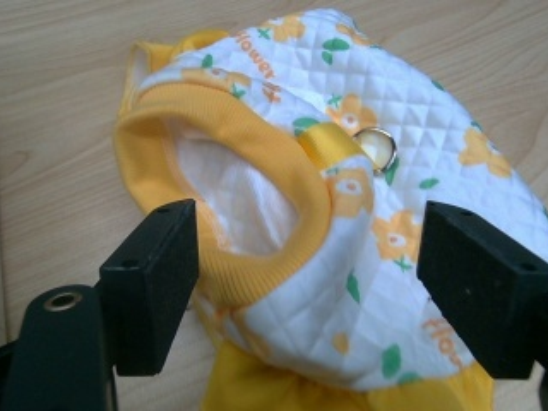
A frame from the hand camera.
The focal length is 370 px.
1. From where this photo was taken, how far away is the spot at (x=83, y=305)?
62 millimeters.
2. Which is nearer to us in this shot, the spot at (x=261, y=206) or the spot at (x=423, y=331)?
The spot at (x=423, y=331).
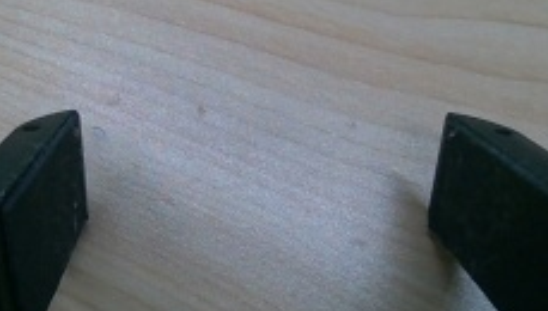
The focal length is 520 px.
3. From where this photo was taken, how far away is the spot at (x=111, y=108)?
113 millimeters.
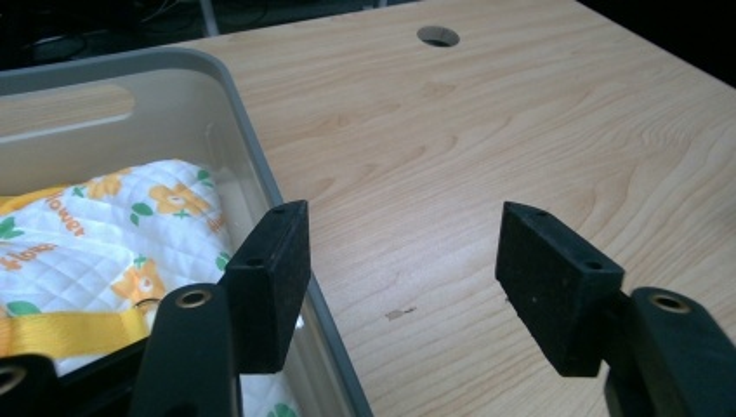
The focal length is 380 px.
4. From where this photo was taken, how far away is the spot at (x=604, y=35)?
467 millimeters.
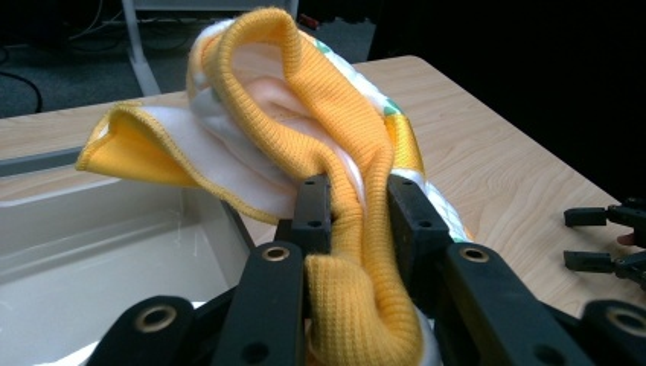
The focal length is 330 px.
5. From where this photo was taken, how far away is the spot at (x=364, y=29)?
2331 millimeters.
